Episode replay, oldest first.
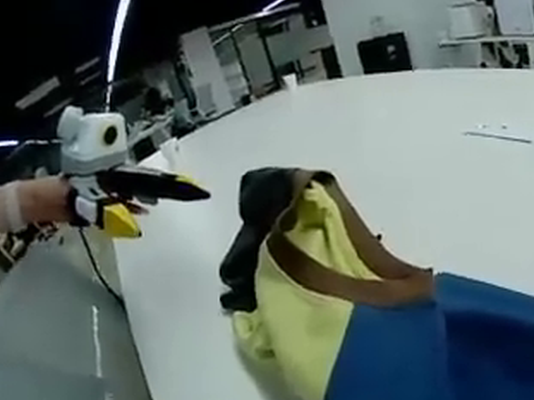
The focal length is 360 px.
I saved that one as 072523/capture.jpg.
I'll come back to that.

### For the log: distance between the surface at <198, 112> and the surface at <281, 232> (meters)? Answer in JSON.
{"answer_m": 6.041}

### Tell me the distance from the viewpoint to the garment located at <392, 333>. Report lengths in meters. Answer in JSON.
{"answer_m": 0.162}

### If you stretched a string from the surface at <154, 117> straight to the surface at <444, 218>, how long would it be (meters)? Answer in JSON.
{"answer_m": 5.998}

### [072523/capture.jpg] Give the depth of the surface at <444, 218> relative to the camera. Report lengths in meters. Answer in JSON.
{"answer_m": 0.337}

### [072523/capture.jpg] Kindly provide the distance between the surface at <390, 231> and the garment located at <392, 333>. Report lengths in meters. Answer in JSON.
{"answer_m": 0.210}

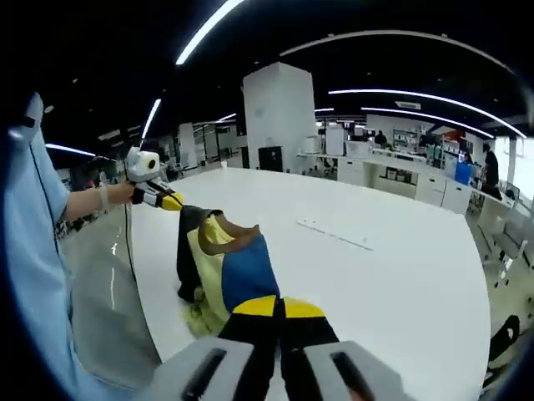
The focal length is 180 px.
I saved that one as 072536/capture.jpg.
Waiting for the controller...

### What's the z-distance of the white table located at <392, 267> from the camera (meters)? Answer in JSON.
{"answer_m": 0.379}

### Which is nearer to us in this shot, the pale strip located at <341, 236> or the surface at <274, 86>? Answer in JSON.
{"answer": "pale strip located at <341, 236>"}

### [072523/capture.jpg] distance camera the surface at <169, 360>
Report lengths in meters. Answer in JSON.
{"answer_m": 0.317}

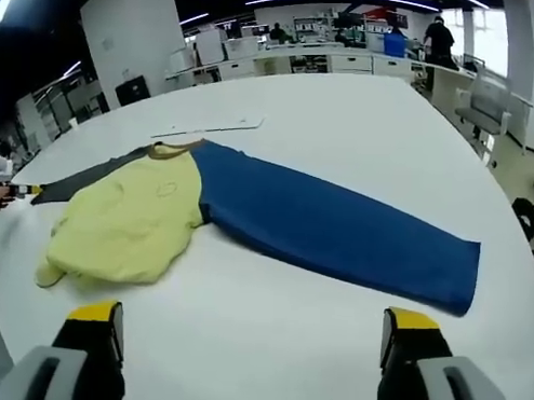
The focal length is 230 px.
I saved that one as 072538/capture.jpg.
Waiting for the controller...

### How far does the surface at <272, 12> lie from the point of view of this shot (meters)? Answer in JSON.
{"answer_m": 4.579}

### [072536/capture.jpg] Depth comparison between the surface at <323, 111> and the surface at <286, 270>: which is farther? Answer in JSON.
{"answer": "surface at <323, 111>"}

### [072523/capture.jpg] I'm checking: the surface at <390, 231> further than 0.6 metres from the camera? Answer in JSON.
{"answer": false}

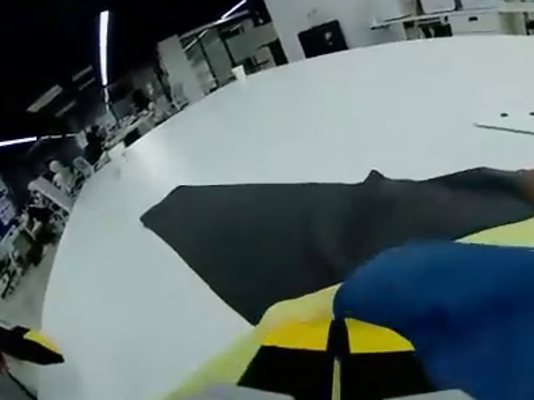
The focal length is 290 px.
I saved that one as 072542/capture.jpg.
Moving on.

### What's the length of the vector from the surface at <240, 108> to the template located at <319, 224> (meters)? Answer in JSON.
{"answer_m": 0.601}

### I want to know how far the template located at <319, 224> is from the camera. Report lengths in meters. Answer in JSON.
{"answer_m": 0.214}

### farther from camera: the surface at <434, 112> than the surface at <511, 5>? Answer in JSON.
{"answer": false}

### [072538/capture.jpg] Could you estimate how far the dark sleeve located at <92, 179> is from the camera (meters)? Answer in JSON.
{"answer_m": 0.404}

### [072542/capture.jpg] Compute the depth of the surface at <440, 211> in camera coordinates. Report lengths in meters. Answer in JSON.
{"answer_m": 0.162}

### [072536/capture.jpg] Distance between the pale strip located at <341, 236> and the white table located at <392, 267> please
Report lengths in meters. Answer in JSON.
{"answer_m": 0.201}

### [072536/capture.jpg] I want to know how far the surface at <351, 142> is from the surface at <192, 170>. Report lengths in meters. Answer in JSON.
{"answer_m": 4.877}

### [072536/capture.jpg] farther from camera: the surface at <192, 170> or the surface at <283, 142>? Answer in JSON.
{"answer": "surface at <192, 170>"}

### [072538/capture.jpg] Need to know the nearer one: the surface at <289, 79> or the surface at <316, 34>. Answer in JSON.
{"answer": "surface at <289, 79>"}

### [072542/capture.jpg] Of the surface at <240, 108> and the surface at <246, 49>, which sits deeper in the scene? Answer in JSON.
{"answer": "surface at <246, 49>"}

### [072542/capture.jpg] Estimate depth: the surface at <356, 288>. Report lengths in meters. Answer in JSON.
{"answer_m": 0.120}

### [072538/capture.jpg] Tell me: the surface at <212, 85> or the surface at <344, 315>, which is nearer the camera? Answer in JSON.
{"answer": "surface at <344, 315>"}

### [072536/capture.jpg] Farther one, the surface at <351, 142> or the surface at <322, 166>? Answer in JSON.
{"answer": "surface at <322, 166>"}

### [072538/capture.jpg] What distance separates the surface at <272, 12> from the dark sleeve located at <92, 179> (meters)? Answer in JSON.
{"answer_m": 6.529}

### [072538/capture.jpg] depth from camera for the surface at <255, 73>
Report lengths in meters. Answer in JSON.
{"answer_m": 2.063}

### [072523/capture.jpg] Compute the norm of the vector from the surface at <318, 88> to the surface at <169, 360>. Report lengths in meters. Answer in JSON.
{"answer_m": 1.464}

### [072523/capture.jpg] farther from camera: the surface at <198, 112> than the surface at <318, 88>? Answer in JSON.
{"answer": true}

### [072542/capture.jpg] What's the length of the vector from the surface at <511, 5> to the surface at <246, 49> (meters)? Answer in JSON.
{"answer_m": 4.383}

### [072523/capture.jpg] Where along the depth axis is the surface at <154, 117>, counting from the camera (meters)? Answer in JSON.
{"answer_m": 5.782}

